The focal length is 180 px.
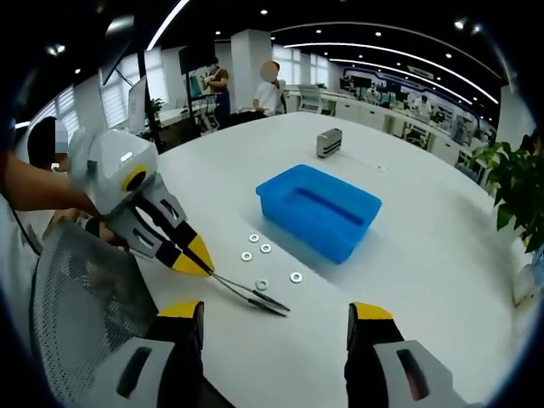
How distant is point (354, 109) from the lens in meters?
1.975

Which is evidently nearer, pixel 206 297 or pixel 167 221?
pixel 167 221

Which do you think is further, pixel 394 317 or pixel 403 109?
pixel 403 109

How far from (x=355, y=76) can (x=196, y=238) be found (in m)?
5.214

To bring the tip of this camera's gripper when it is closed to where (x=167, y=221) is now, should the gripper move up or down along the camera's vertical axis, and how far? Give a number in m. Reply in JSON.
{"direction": "up", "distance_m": 0.056}

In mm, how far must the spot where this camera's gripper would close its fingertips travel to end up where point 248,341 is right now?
85

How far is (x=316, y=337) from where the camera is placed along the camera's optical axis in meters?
0.159

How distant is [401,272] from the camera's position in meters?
0.208

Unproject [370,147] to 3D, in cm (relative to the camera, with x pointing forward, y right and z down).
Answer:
(56.8, 35.9, -25.7)

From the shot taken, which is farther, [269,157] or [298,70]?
[298,70]

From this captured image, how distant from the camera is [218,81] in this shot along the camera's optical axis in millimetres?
1618

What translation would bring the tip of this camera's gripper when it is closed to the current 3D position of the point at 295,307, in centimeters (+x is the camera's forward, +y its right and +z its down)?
(6.2, 2.0, 4.4)

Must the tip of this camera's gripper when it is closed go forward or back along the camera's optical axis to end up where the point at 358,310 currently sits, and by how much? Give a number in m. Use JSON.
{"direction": "back", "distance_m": 0.041}

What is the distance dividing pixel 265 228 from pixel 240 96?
372.4 cm

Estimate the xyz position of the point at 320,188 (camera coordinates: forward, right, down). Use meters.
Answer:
(0.318, 0.085, -0.051)

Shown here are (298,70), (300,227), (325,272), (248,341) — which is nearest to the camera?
(248,341)

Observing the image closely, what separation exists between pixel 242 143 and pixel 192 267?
0.502m

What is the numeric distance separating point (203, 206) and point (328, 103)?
287.4 centimetres

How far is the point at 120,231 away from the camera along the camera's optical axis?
124 millimetres

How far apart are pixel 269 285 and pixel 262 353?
0.281 feet

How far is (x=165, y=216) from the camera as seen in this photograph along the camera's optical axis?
162 millimetres

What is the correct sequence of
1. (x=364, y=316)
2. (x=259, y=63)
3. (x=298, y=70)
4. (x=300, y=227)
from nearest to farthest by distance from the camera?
(x=364, y=316) < (x=300, y=227) < (x=259, y=63) < (x=298, y=70)

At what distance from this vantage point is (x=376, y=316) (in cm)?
7.4

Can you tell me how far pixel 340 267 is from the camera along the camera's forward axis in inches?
8.86

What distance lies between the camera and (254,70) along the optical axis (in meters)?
2.590

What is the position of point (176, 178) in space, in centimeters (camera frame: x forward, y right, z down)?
(41.6, -25.8, -10.0)

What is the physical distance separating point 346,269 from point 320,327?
0.288 ft
